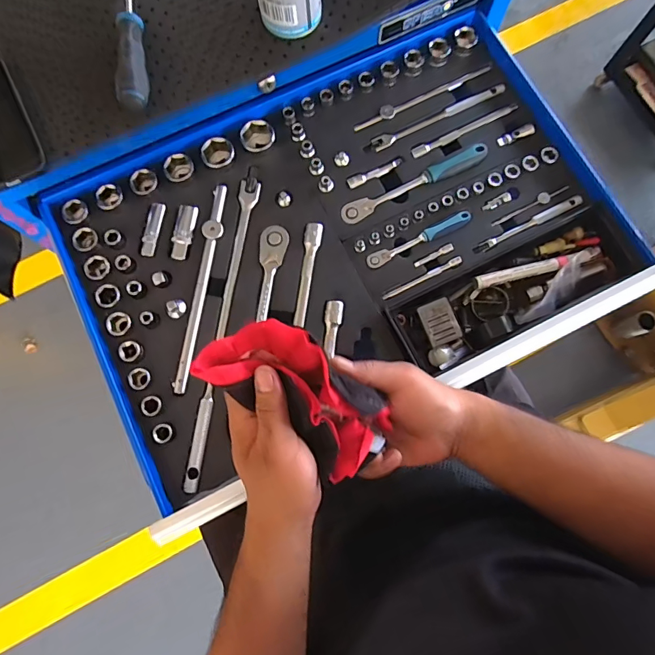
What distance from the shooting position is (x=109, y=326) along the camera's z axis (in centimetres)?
48.4

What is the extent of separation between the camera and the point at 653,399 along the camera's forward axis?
1233 mm

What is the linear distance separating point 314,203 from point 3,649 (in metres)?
1.724

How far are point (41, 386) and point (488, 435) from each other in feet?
5.843

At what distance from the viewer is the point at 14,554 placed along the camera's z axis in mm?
1502

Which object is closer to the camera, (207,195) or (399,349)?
(399,349)

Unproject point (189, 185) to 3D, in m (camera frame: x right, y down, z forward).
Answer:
(-0.167, -0.172, 0.530)

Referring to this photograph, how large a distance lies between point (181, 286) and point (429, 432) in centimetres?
31.9

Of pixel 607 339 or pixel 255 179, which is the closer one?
pixel 255 179

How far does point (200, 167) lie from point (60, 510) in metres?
1.622

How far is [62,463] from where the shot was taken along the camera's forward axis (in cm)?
166.4

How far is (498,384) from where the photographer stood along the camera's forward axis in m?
0.544

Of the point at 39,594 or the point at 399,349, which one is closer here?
the point at 399,349

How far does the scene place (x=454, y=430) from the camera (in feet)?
1.178

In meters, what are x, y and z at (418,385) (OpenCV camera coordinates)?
(0.071, 0.045, 0.342)

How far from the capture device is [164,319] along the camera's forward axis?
19.43 inches

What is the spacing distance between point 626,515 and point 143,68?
1.945 ft

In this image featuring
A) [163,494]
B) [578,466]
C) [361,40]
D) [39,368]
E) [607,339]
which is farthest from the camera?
[39,368]

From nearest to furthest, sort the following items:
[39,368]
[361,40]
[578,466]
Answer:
[578,466] → [361,40] → [39,368]

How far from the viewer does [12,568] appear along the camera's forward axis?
1.491 meters

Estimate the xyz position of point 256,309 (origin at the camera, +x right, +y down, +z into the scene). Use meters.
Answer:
(-0.080, -0.020, 0.496)

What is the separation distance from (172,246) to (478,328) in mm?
364

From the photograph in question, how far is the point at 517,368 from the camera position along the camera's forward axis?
1546mm
